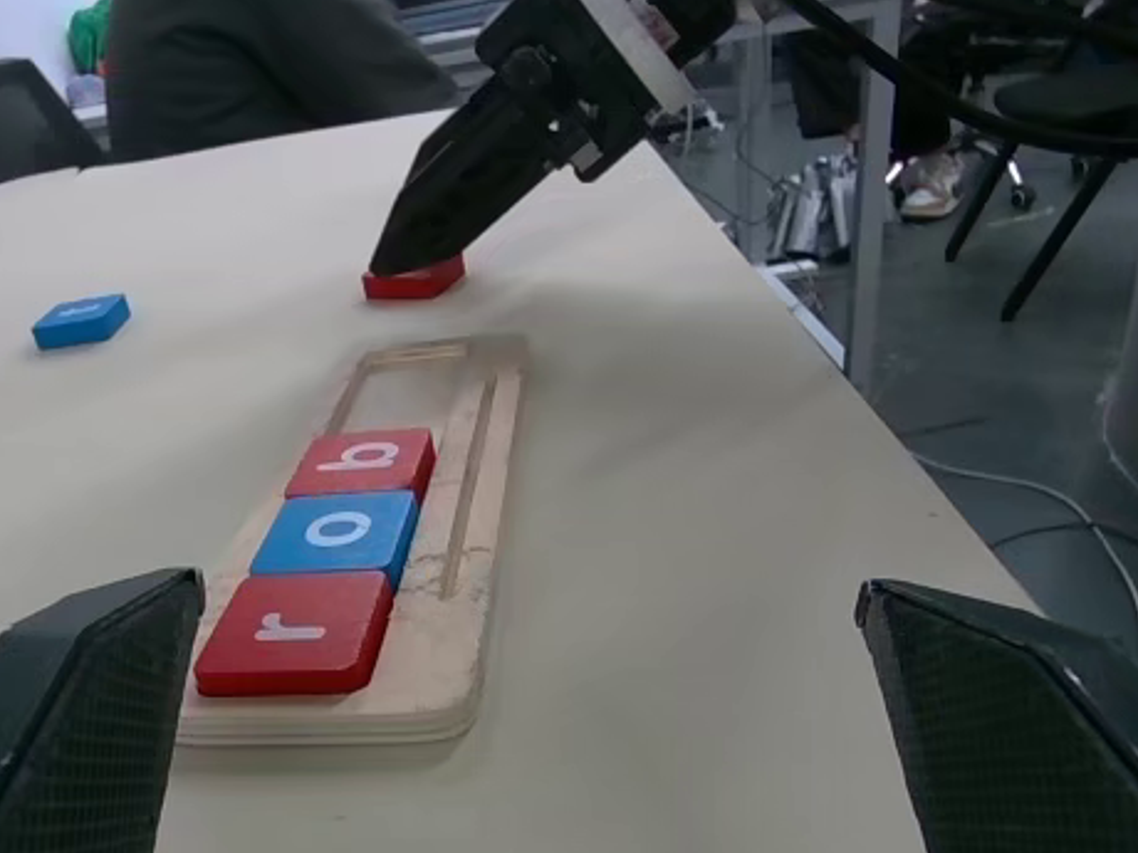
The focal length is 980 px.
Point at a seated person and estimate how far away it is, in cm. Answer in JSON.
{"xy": [248, 45], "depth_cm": 96.2}
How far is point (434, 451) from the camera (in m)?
0.24
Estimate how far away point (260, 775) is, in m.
0.17
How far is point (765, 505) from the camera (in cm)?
21.4
